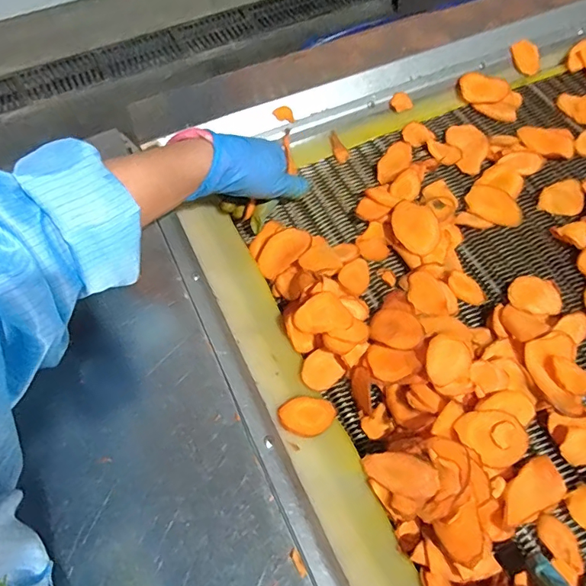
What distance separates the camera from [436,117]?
558 mm

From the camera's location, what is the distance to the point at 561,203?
0.493 m

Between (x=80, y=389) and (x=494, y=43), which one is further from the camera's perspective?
(x=494, y=43)

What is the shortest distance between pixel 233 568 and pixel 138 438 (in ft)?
0.384

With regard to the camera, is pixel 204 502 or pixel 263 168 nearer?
pixel 204 502

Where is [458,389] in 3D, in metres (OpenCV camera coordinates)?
(0.142, 0.082, 0.381)

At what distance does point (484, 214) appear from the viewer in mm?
489

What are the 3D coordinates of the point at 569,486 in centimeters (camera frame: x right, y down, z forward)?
(22.9, 16.0, 37.0)

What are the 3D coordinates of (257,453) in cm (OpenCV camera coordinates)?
(-2.7, 12.1, 33.6)

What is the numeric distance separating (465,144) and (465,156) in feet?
0.074

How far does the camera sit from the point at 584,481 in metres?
0.370

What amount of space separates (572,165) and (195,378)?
0.482m

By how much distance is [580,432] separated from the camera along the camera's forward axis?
0.379 meters

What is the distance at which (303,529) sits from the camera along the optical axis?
31.3cm

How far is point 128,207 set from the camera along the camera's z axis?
0.328m

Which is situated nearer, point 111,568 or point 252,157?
point 111,568

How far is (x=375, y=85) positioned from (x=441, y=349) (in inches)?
13.39

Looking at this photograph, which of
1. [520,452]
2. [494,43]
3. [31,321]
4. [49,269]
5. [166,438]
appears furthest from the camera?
[494,43]

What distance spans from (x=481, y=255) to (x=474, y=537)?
27.5 cm

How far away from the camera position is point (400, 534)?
0.340m

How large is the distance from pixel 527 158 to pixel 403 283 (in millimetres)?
225

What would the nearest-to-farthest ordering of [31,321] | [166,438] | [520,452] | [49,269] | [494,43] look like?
[31,321] → [49,269] → [166,438] → [520,452] → [494,43]

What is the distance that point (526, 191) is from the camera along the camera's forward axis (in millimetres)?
500
